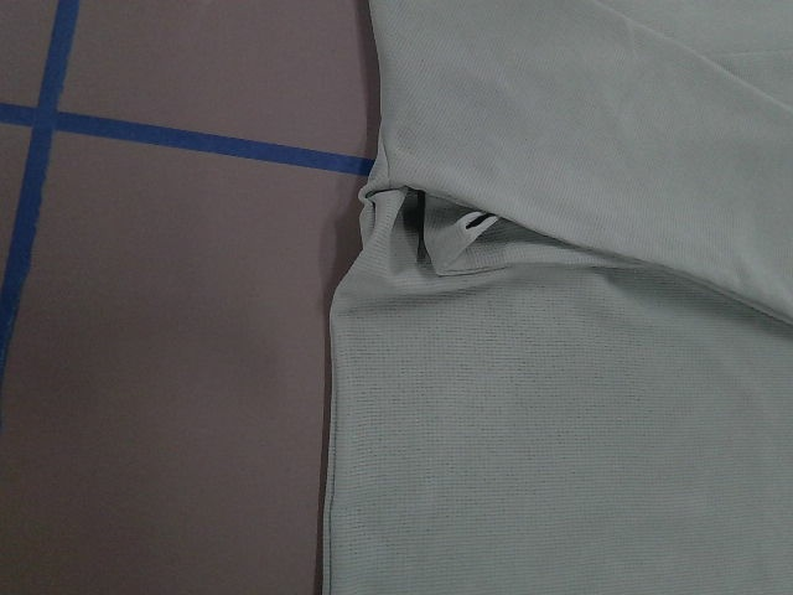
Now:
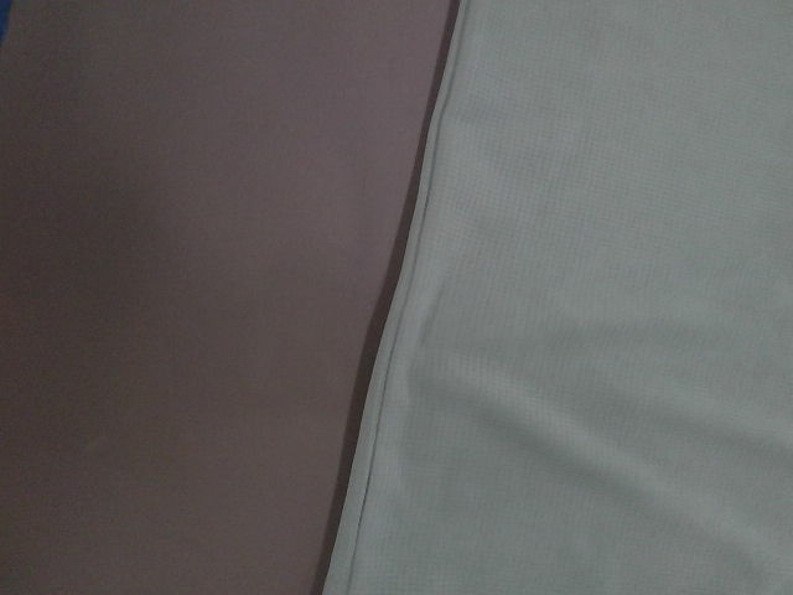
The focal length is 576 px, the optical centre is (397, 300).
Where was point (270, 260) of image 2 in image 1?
[218, 574]
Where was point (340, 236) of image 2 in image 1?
[274, 538]
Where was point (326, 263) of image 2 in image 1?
[266, 564]
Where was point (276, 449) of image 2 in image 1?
out of view
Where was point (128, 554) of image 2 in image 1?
out of view
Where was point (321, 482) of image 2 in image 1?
out of view
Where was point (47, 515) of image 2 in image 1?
out of view
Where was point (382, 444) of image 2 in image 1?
out of view
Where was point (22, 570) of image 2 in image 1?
out of view
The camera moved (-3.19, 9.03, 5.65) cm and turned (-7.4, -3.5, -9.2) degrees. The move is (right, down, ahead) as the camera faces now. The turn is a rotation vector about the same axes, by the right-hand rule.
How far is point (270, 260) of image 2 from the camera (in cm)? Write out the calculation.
Match in image 1: (218, 574)
Lens distortion: small
Corrected for the turn = (218, 574) rotated by (7.4, 3.5, 9.2) degrees = (230, 457)
Disparity in y = 457 − 260 = 197 px
Pixels from centre = 457 − 300 = 157 px
Depth = (focal length × move down − pixels from centre × move ahead) / disparity = (576 × 9.03 − 157 × 5.65) / 197 = (5201.28 − 887.05) / 197 = 4314.23 / 197 = 21.9 cm
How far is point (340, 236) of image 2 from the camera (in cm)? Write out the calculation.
Match in image 1: (274, 538)
Lens distortion: small
Corrected for the turn = (274, 538) rotated by (7.4, 3.5, 9.2) degrees = (286, 434)
Disparity in y = 434 − 236 = 198 px
Pixels from centre = 434 − 300 = 134 px
Depth = (focal length × move down − pixels from centre × move ahead) / disparity = (576 × 9.03 − 134 × 5.65) / 198 = (5201.28 − 757.1) / 198 = 4444.18 / 198 = 22.4 cm
